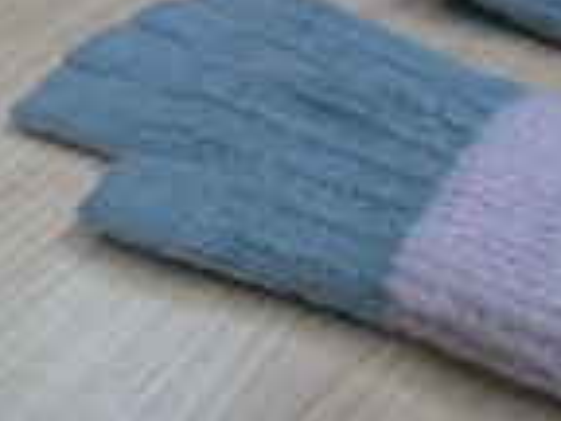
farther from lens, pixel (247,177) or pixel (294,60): pixel (294,60)
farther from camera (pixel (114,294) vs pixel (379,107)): pixel (379,107)
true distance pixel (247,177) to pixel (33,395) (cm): 6.5
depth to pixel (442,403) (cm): 16.4
